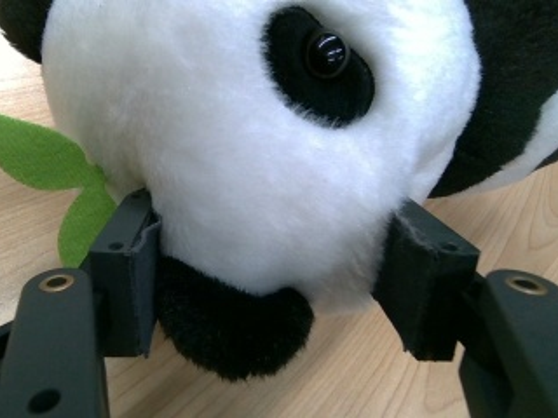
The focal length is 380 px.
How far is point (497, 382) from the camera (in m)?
0.063
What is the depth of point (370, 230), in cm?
8.1
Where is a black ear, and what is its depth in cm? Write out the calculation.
Position in the image: (236, 331)
Opposite edges: (158, 308), (302, 345)
Apparent span = sqrt((302 - 158)**2 + (345 - 308)**2) = 149 px
Physical span ~ 3.8 cm
Distance = focal length * physical span / apparent span = 380 * 3.8 / 149 = 9.7 cm
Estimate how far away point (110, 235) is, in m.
0.076
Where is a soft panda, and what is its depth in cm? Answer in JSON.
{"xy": [293, 114], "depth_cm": 8.4}
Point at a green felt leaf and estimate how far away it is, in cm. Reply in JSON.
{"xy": [93, 206], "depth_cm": 10.9}
